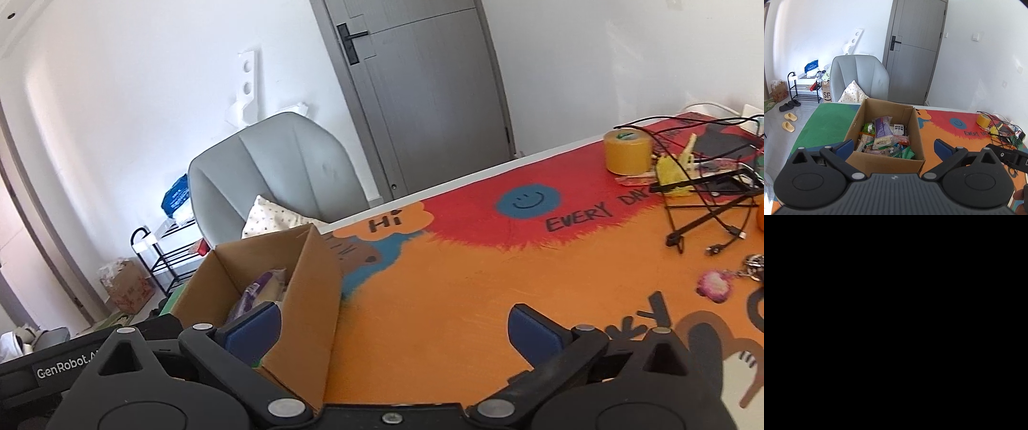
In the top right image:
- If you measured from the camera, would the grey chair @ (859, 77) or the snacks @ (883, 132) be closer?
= snacks
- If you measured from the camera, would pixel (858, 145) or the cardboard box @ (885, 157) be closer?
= cardboard box @ (885, 157)
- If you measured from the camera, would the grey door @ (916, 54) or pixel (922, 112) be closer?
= pixel (922, 112)
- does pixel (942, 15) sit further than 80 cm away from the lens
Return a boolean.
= True
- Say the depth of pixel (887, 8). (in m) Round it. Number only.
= 1.29
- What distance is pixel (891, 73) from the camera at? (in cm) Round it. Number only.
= 184
